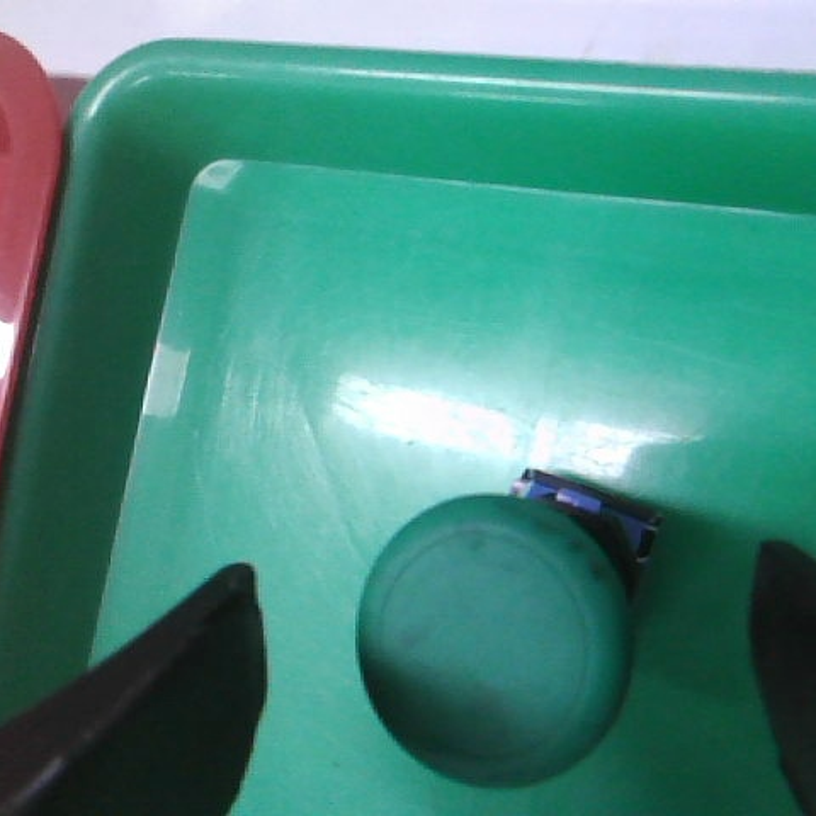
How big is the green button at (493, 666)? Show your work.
Actual size ≈ 3.7 cm
Edge pixels: (493, 497), (493, 784)
Size in pixels = 784 - 497 = 287 px
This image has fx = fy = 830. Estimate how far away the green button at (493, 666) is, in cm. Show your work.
Distance = focal length · actual size / size in pixels = 830 · 3.7 / 287 = 10.7 cm
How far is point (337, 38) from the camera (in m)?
0.217
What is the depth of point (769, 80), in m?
0.162
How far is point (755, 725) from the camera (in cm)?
17.3
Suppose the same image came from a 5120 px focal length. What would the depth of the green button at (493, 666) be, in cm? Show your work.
Distance = focal length · actual size / size in pixels = 5120 · 3.7 / 287 = 66.0 cm
